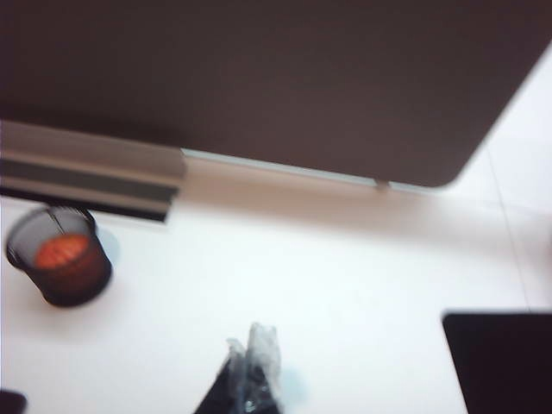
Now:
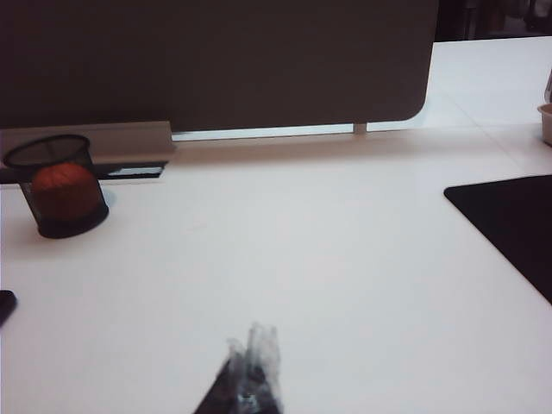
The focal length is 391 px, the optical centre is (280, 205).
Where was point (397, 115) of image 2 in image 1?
[424, 187]
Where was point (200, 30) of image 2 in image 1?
[232, 76]
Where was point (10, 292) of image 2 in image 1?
[23, 397]
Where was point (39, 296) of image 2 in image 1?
[49, 395]
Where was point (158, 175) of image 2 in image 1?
[164, 218]
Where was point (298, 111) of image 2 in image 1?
[323, 164]
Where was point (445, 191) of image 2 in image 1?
[445, 318]
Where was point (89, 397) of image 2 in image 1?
out of view
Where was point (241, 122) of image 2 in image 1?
[261, 159]
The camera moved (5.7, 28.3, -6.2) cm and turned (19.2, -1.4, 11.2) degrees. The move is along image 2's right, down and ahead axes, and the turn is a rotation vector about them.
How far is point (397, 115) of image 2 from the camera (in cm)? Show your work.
Match in image 1: (424, 187)
Lens distortion: small
Without the rotation = (424, 187) rotated by (-19.2, 1.4, -11.2) degrees = (446, 290)
Disparity in y = 290 - 115 = 175 px
Pixels from centre = 290 - 205 = 85 px
Depth = (focal length * move down - pixels from centre * move ahead) / disparity = (391 * 28.3 - 85 * (-6.2)) / 175 = (11065.3 - (-527)) / 175 = 11592.3 / 175 = 66.2 cm
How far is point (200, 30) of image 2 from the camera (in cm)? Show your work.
Match in image 1: (232, 76)
Lens distortion: small
Without the rotation = (232, 76) rotated by (-19.2, 1.4, -11.2) degrees = (233, 221)
Disparity in y = 221 - 30 = 191 px
Pixels from centre = 221 - 205 = 16 px
Depth = (focal length * move down - pixels from centre * move ahead) / disparity = (391 * 28.3 - 16 * (-6.2)) / 191 = (11065.3 - (-99.2)) / 191 = 11164.5 / 191 = 58.5 cm
